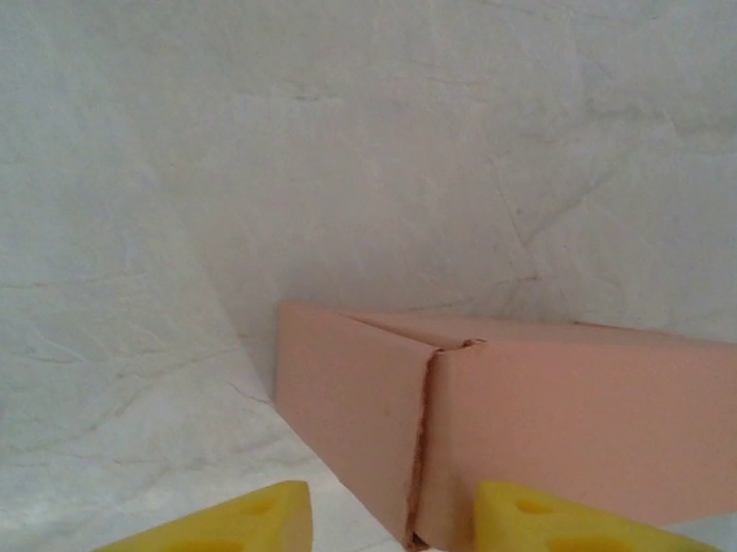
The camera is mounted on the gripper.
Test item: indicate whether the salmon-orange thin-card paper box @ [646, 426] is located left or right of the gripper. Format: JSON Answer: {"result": "right"}
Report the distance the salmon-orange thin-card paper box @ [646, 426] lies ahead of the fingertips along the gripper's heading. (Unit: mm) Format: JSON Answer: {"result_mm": 30}
